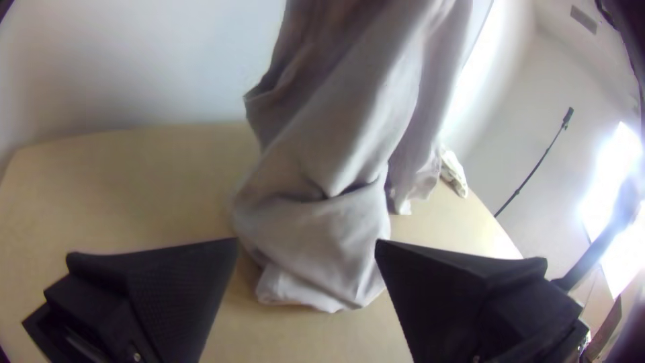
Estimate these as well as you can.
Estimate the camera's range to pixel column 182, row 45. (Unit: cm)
36.8

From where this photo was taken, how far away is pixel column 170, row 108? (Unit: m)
0.458

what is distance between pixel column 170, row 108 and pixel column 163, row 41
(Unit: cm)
16.7

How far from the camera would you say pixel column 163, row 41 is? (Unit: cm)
33.9

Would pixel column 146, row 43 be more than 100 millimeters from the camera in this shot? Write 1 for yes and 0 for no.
1

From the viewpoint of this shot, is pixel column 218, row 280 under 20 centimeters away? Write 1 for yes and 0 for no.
1

